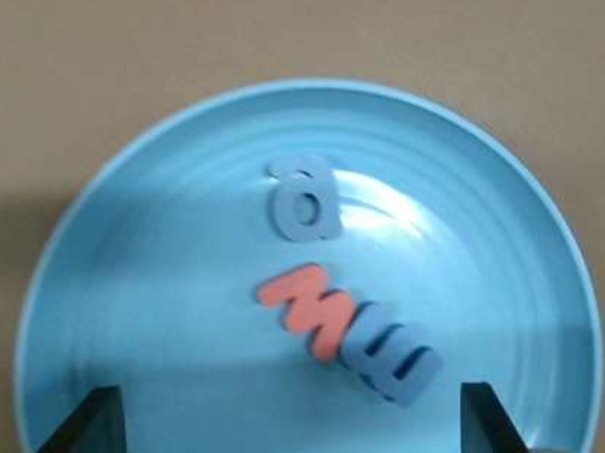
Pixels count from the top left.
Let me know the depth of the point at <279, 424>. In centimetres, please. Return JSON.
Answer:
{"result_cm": 21.5}
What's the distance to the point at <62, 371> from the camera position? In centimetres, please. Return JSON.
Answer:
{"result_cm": 19.9}
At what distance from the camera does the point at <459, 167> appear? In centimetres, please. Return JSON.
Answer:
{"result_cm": 20.4}
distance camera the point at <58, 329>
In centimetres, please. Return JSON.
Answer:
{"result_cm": 19.6}
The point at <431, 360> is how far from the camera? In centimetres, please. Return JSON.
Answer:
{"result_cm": 21.4}
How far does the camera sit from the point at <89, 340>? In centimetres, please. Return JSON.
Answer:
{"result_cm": 20.3}
